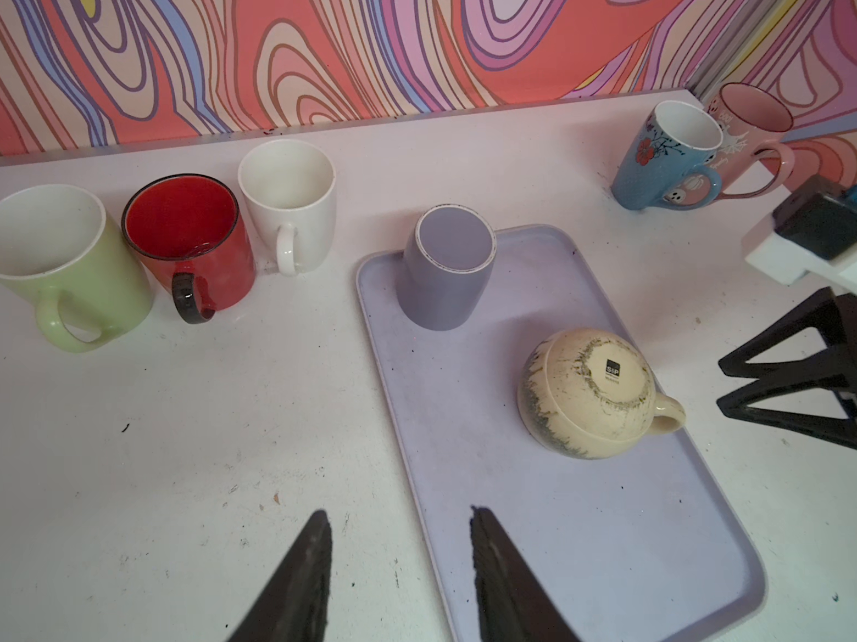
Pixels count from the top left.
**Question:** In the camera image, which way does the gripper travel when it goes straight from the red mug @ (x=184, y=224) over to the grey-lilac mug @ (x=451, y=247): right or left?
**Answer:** right

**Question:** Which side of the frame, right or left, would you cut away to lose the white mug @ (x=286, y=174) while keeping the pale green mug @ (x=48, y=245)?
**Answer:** right

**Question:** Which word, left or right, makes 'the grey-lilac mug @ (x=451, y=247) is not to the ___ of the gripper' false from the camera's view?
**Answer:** right

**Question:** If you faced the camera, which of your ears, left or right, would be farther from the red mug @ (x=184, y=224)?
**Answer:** left

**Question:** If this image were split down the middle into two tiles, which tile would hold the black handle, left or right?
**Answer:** left

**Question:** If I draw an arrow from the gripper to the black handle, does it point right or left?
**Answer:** left

